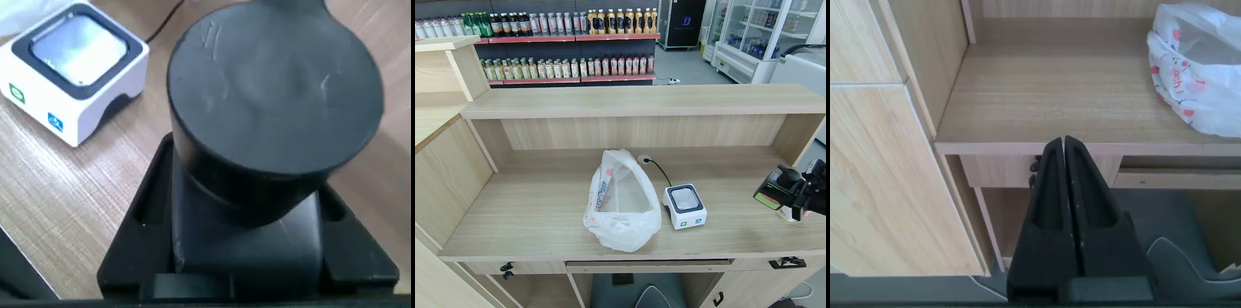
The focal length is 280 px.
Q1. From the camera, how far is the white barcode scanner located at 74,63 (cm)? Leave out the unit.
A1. 25.0

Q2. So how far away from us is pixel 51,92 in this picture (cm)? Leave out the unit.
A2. 23.5

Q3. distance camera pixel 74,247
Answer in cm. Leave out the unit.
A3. 23.2

